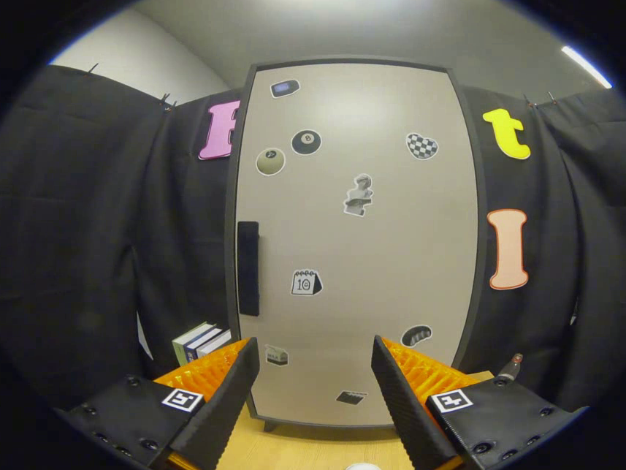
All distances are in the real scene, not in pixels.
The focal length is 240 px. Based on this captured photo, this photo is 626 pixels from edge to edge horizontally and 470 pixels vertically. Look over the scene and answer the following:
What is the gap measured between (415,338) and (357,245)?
0.188 metres

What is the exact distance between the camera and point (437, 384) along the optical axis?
7.8cm

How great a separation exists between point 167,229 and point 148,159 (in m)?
0.417

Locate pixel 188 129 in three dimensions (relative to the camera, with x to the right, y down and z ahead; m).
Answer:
(-0.544, -0.533, 0.843)

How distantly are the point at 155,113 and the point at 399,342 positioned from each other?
1.381m

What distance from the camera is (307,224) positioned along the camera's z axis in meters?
0.329

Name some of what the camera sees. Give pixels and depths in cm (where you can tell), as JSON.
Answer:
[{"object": "wooden table", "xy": [287, 464]}, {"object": "closed door", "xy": [360, 252], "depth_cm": 31.7}]

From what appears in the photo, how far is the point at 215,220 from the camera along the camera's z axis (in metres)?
0.795

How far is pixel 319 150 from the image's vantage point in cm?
32.4

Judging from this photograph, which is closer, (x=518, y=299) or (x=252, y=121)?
(x=252, y=121)

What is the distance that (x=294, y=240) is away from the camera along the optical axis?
33.2 centimetres

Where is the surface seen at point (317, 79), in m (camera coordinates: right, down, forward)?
(0.004, -0.303, 0.323)

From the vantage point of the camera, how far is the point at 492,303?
60.8cm

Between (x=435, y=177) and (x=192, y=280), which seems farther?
(x=192, y=280)

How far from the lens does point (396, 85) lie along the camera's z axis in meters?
0.300

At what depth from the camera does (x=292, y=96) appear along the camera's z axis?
331 mm

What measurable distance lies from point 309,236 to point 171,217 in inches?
29.32

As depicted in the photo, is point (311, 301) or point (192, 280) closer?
point (311, 301)
